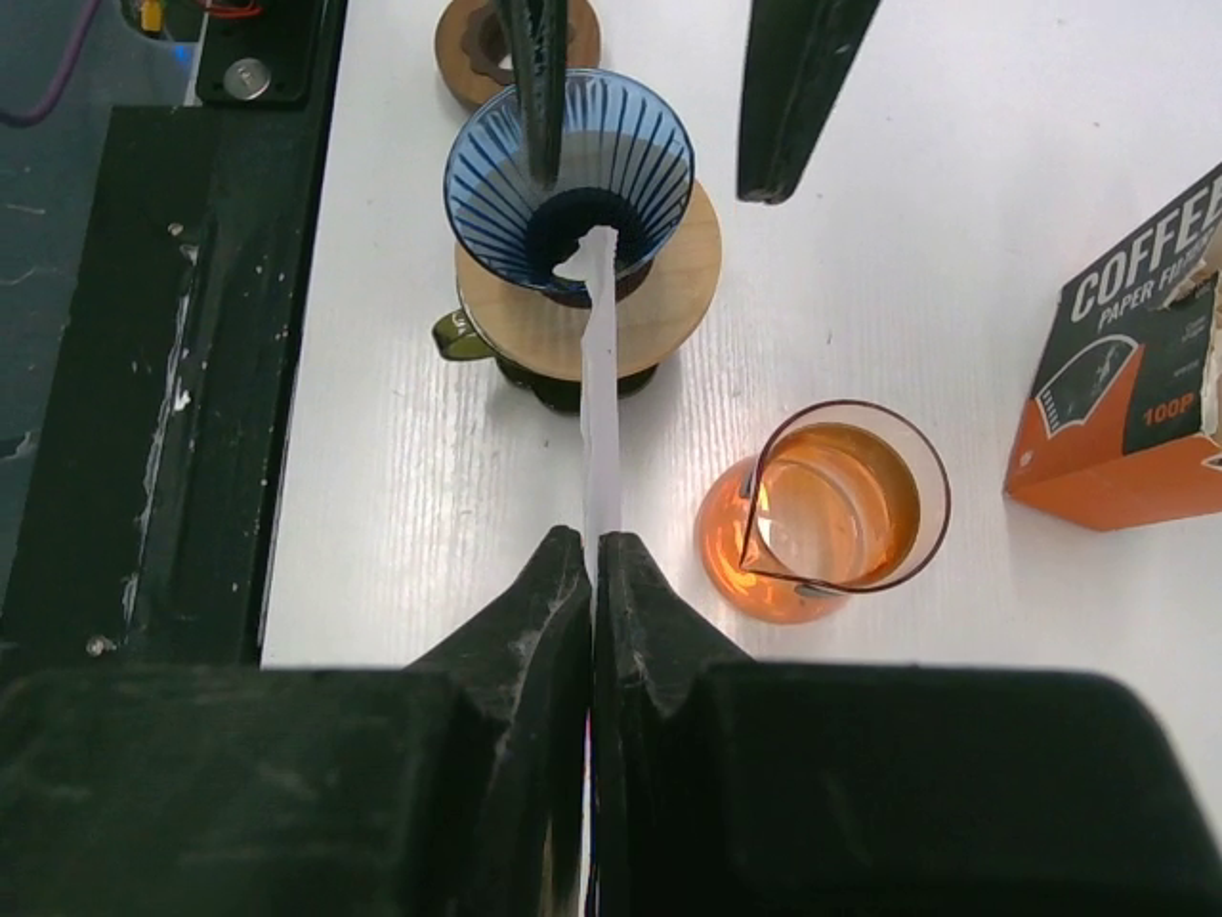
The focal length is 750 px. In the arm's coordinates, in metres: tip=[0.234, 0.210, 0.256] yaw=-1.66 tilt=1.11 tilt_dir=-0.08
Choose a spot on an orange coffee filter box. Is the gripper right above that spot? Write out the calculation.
Orange coffee filter box: at (1117, 449)
Spot straight below the gripper: (608, 603)
Gap right in the image ≈ 0.216 m
Gap up in the image ≈ 0.061 m
Image right, in the arm's axes = (cos(yaw), sin(yaw)) = (cos(-1.66), sin(-1.66)) = (-0.089, -0.996)
Image up, in the arm's axes = (-sin(yaw), cos(yaw)) = (0.996, -0.089)
Move = gap right * image right + gap up * image up = 0.216 * (-0.089, -0.996) + 0.061 * (0.996, -0.089) = (0.042, -0.221) m
Goal = tip + move = (0.234, 0.210) + (0.042, -0.221) = (0.276, -0.011) m
Length of the move = sqrt(0.042^2 + (-0.221)^2) = 0.225 m
Lined up (within 0.02 m)? 0.225 >= 0.02, so no
